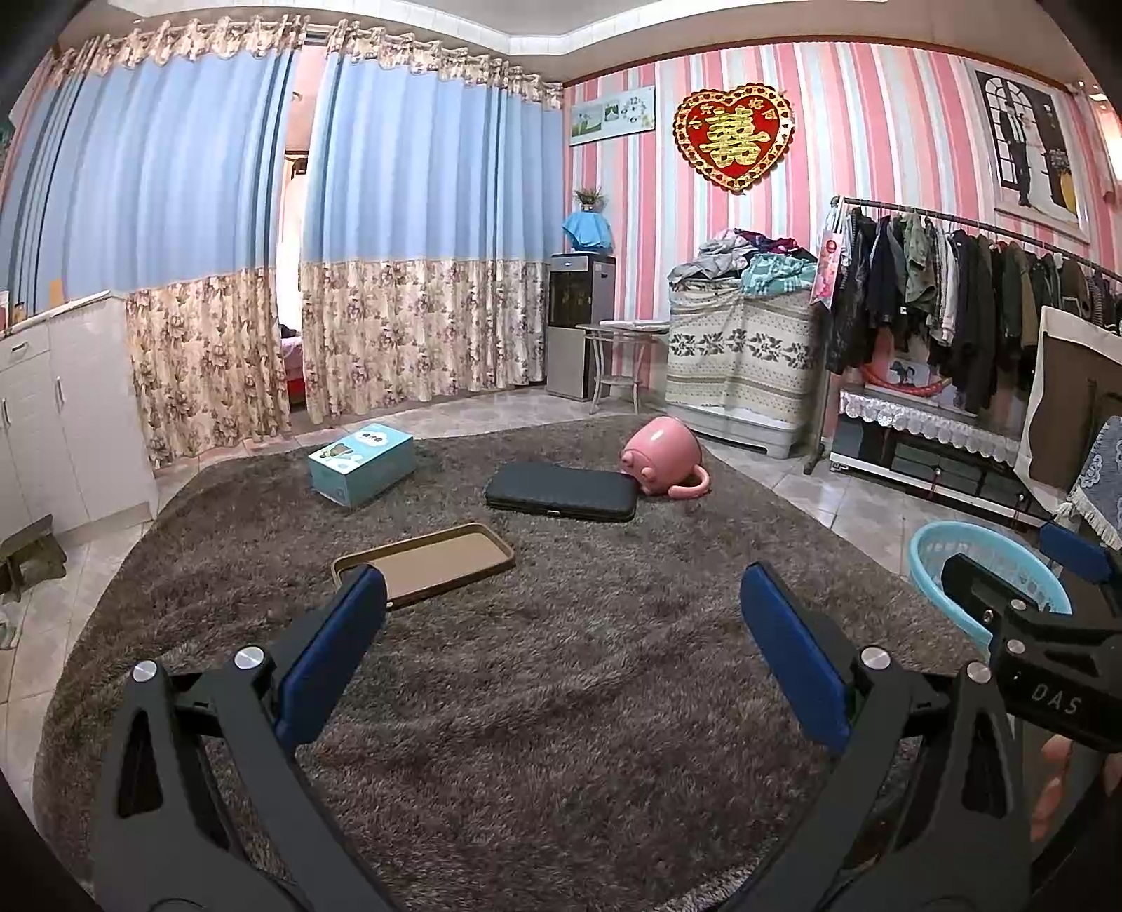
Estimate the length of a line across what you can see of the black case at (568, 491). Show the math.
True span: about 15.9 cm
Edge pixels: (489, 482), (637, 499)
Span in pixels = sqrt((637 - 489)^2 + (499 - 482)^2) = 149 px
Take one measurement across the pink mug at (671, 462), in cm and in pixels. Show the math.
True span: about 8.3 cm
Edge pixels: (642, 490), (696, 439)
Span in pixels = sqrt((696 - 642)^2 + (490 - 439)^2) = 74 px
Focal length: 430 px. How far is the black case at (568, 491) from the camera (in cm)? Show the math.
Depth = focal length * true span / span in pixels = 430 * 15.9 / 149 = 45.9 cm
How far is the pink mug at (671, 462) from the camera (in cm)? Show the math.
Depth = focal length * true span / span in pixels = 430 * 8.3 / 74 = 48.2 cm
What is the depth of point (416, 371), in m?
2.651
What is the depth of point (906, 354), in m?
1.714
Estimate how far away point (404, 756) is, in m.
0.170
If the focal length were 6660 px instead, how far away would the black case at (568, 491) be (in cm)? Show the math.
Depth = focal length * true span / span in pixels = 6660 * 15.9 / 149 = 710.7 cm
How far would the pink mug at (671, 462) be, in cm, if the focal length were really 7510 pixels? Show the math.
Depth = focal length * true span / span in pixels = 7510 * 8.3 / 74 = 842.3 cm
